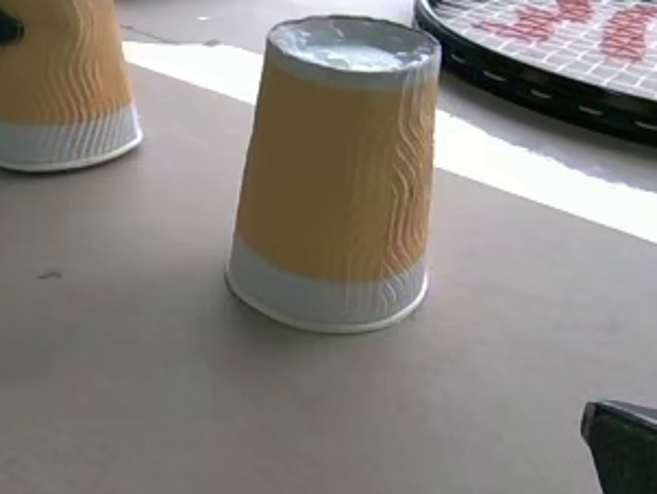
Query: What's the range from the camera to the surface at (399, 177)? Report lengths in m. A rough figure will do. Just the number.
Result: 0.27
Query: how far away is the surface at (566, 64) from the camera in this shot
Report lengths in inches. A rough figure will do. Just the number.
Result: 19
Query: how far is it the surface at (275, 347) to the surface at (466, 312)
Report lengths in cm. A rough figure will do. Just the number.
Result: 7
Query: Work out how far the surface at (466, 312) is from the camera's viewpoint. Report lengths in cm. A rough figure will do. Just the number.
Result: 30
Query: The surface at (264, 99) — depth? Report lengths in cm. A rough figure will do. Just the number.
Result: 27
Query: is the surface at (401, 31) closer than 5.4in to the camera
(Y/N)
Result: N
